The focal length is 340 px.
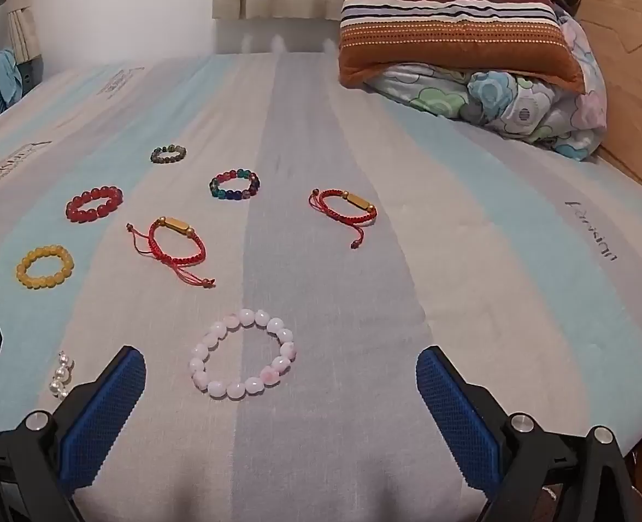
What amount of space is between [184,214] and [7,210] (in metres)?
0.290

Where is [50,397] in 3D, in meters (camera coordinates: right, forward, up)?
(-0.188, 0.167, -0.099)

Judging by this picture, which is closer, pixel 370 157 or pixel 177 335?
pixel 177 335

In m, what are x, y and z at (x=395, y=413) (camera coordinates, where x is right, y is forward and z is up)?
(0.050, 0.201, -0.099)

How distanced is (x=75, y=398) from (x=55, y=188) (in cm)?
45.4

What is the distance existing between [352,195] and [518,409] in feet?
0.913

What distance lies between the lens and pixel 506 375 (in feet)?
0.739

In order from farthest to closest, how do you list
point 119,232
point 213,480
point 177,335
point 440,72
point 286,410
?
1. point 440,72
2. point 119,232
3. point 177,335
4. point 286,410
5. point 213,480

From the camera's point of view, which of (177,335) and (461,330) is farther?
(461,330)

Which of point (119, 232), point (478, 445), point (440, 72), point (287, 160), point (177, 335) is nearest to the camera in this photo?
point (478, 445)

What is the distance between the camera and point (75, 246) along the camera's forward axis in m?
0.278

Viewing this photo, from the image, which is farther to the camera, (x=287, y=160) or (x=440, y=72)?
(x=440, y=72)

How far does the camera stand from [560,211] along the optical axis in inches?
17.26

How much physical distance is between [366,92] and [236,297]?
0.790 m

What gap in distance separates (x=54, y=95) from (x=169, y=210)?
3.194 ft

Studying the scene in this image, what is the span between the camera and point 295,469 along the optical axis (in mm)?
169

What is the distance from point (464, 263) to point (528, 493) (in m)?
0.295

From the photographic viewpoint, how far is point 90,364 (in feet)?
0.638

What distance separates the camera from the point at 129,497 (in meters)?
0.135

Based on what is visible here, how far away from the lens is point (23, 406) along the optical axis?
0.505 feet

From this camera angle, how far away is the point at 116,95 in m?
0.764

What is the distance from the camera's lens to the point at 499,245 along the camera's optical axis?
349mm

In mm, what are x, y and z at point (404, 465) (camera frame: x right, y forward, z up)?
(54, 174, -124)
